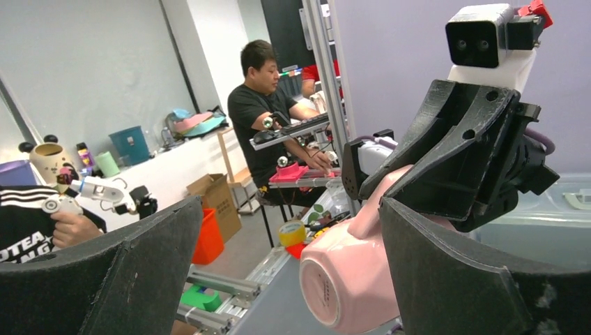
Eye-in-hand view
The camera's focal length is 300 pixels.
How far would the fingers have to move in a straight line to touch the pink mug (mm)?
73
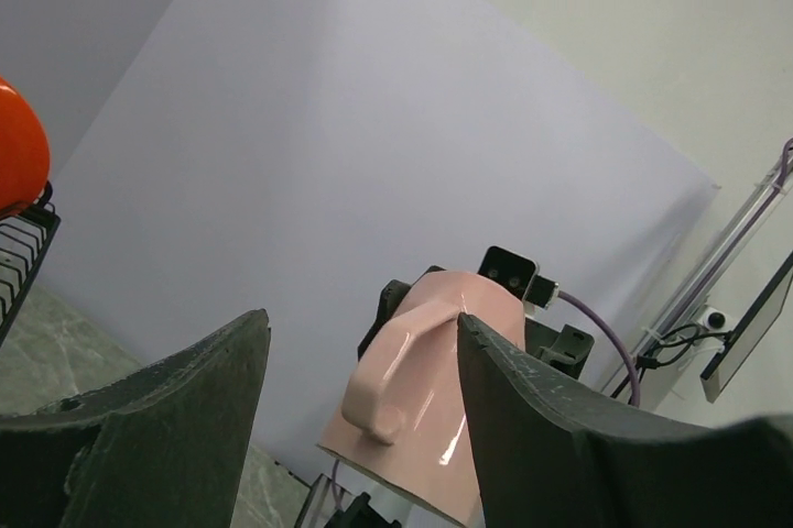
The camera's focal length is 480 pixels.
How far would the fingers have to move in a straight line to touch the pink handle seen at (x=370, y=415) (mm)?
46
